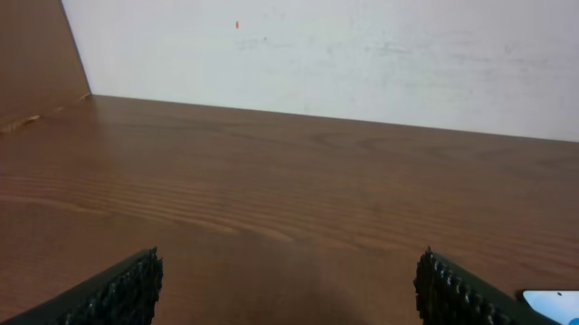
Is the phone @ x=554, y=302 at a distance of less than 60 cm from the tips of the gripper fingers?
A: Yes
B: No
A
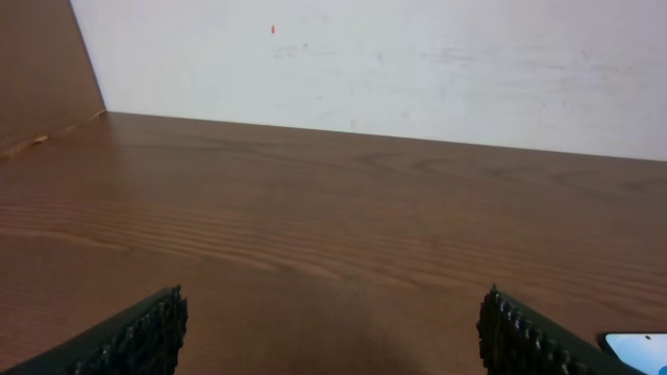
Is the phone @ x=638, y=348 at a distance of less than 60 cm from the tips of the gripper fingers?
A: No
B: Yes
B
